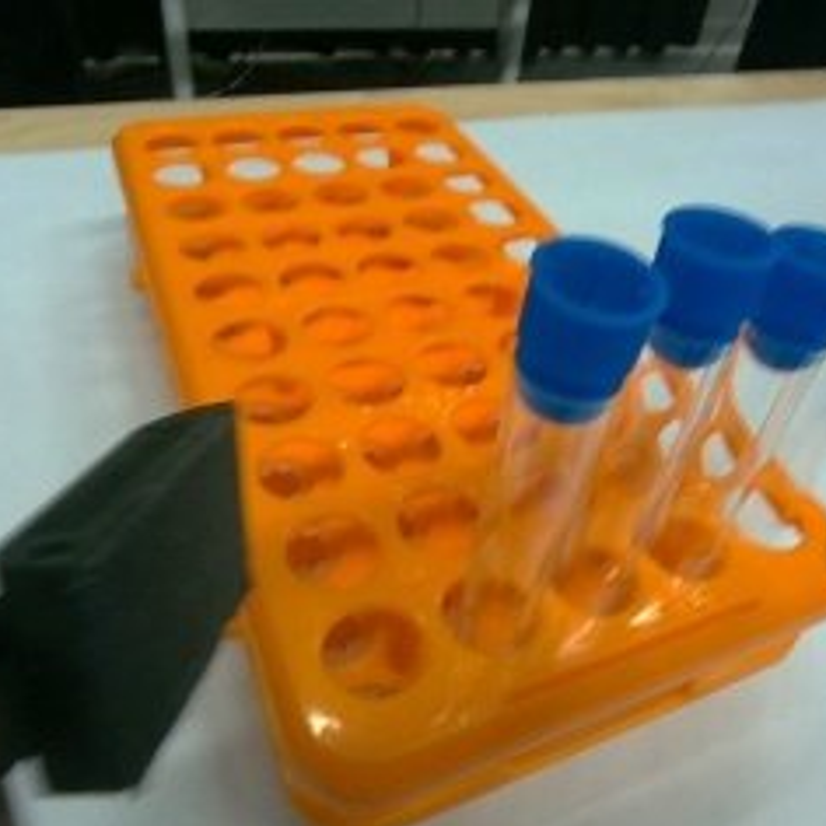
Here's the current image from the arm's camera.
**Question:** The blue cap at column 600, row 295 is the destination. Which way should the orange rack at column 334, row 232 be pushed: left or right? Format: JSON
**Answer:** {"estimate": "right"}

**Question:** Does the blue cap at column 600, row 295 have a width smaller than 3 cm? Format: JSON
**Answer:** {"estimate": true}

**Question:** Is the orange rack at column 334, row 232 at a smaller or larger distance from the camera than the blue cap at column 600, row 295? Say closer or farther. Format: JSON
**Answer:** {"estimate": "farther"}

